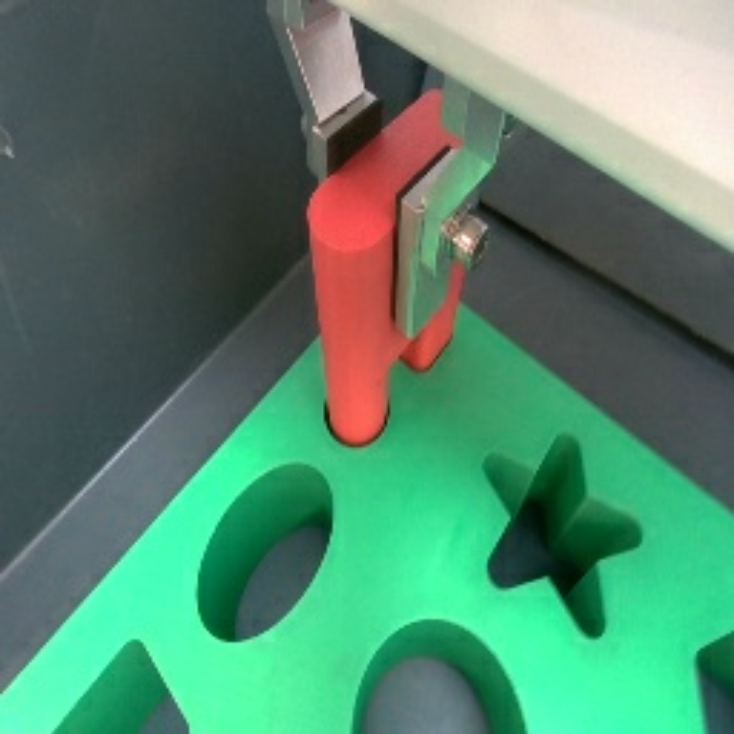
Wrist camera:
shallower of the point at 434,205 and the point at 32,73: the point at 434,205
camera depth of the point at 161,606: 15.5cm
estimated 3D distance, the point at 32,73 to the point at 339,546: 18.1cm
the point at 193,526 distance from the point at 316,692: 6.4cm
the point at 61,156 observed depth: 18.7cm
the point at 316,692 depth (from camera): 14.2cm
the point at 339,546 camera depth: 16.2cm
